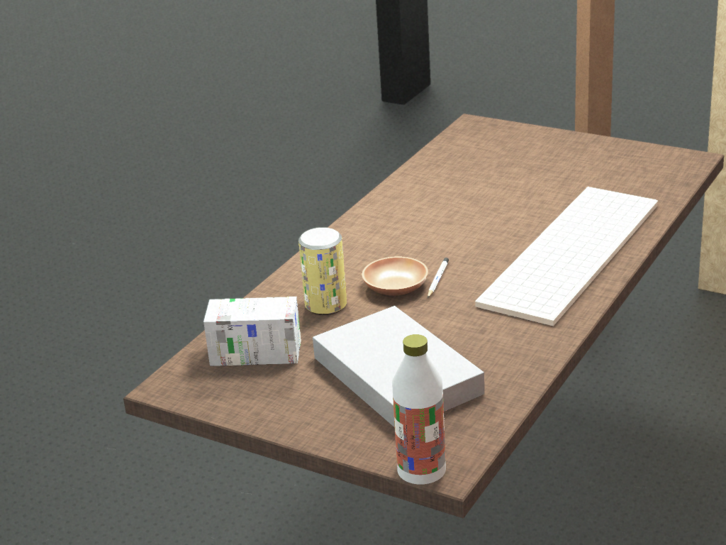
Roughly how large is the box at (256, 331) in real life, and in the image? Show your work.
True size ≈ 13.6 cm
Endpoints: (205, 333), (299, 330)
Size in the image = √((299 − 205)² + (333 − 330)²) = 94 px
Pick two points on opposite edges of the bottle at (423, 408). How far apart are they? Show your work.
True size ≈ 6.1 cm
Endpoints: (393, 410), (443, 407)
Size in the image = √((443 − 393)² + (410 − 407)²) = 50 px
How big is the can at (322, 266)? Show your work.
True size ≈ 13.4 cm
Endpoints: (319, 227), (326, 314)
Size in the image = √((326 − 319)² + (314 − 227)²) = 87 px
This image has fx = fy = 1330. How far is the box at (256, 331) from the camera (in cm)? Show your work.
Depth = focal length × true size ÷ size in the image = 1330 × 13.6 ÷ 94 = 192.4 cm
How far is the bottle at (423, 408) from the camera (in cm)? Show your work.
Depth = focal length × true size ÷ size in the image = 1330 × 6.1 ÷ 50 = 162.3 cm
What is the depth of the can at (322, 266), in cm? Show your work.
Depth = focal length × true size ÷ size in the image = 1330 × 13.4 ÷ 87 = 204.9 cm
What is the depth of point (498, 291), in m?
2.056
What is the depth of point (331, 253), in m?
2.006
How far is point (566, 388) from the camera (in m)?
3.211
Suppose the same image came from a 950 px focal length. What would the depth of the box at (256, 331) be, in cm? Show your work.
Depth = focal length × true size ÷ size in the image = 950 × 13.6 ÷ 94 = 137.4 cm
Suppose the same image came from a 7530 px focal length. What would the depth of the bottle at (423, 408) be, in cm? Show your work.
Depth = focal length × true size ÷ size in the image = 7530 × 6.1 ÷ 50 = 918.7 cm
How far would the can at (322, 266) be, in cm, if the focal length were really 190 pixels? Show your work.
Depth = focal length × true size ÷ size in the image = 190 × 13.4 ÷ 87 = 29.3 cm
